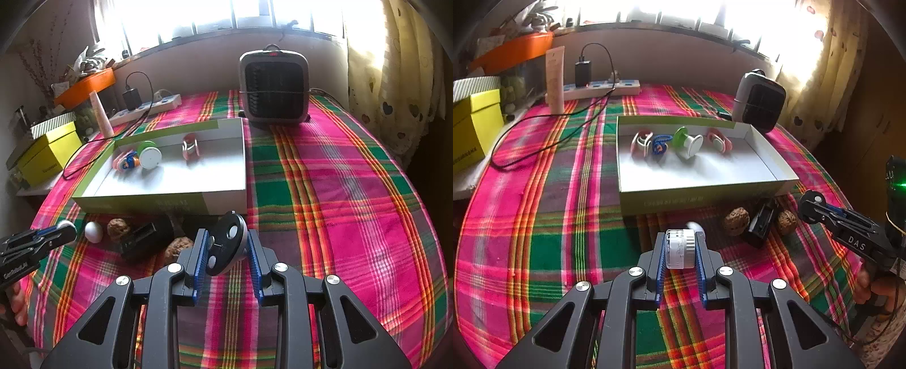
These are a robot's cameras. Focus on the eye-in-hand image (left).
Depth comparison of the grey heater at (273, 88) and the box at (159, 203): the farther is the grey heater.
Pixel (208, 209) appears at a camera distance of 0.166 m.
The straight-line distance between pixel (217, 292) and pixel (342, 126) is 0.352 m.
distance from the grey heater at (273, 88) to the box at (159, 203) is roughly 0.236 m
